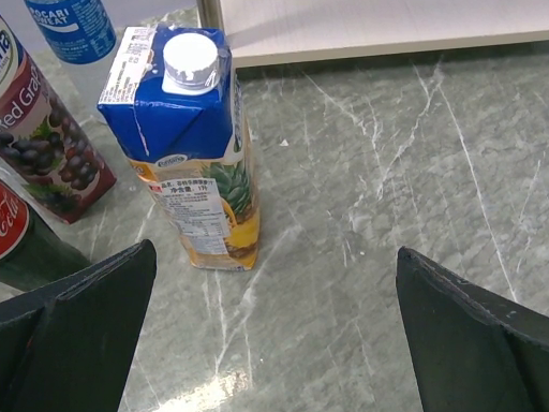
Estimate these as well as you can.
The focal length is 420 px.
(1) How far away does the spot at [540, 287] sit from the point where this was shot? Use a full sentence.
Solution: The spot at [540, 287] has a depth from the camera of 39.9 centimeters.
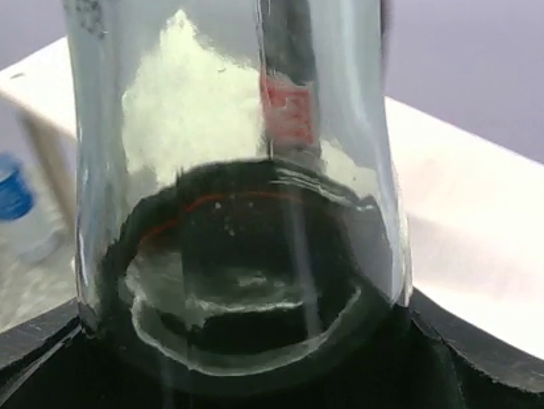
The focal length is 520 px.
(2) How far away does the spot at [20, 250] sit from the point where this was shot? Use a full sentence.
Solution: The spot at [20, 250] has a depth from the camera of 72.7 centimeters.
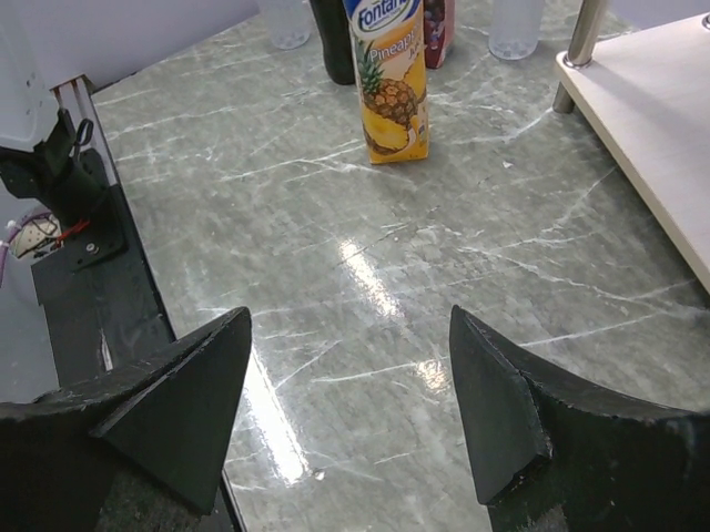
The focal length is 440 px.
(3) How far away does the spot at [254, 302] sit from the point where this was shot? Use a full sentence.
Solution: The spot at [254, 302] has a depth from the camera of 46.4 centimeters.
